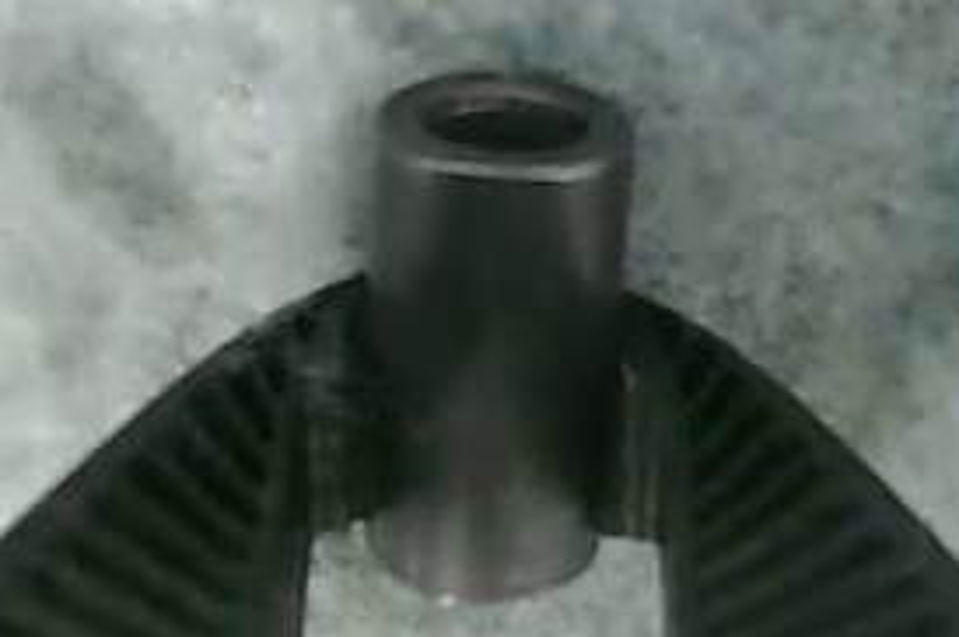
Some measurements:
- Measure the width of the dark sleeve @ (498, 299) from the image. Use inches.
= 0.7
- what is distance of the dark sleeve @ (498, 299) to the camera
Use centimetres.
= 10.4
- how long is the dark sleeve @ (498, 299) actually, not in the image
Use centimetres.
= 3.8
